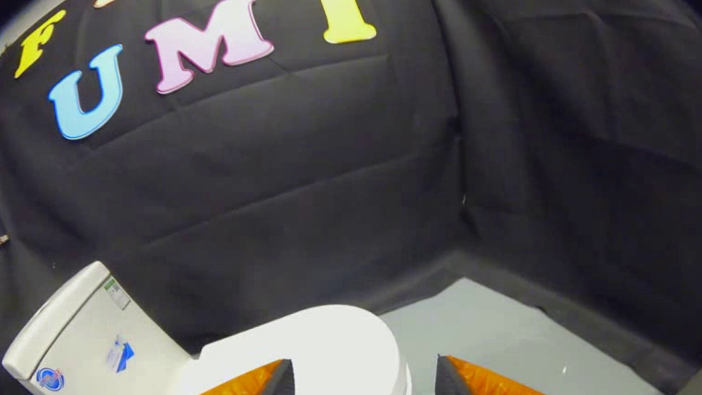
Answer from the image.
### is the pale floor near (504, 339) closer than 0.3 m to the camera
no

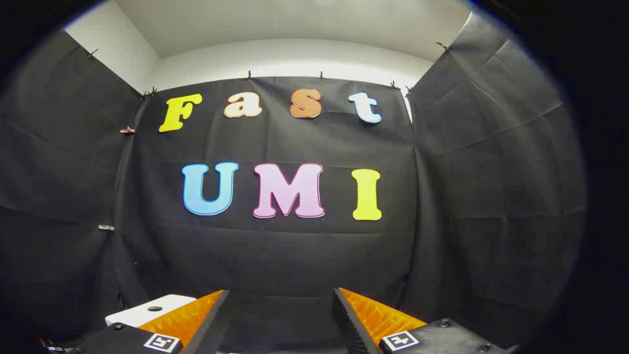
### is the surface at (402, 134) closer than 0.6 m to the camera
no

